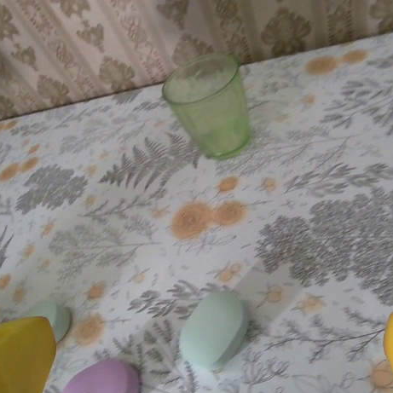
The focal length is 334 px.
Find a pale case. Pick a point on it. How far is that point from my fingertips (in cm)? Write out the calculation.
Where the fingertips would meet: pixel (219, 331), depth ≈ 9.3 cm
Pale case: pixel (213, 329), depth ≈ 24.6 cm
Ahead = object depth − fingertip depth = 24.6 − 9.3 = 15.3 cm
Right of the fingertips ≈ -0.3 cm
Down from the fingertips ≈ 5.7 cm
Distance = √(ahead² + right² + down²) = √(15.3² + (-0.3)² + 5.7²) = 16.3 cm
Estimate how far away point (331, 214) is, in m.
0.299
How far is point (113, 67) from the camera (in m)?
0.550
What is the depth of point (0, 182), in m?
0.526
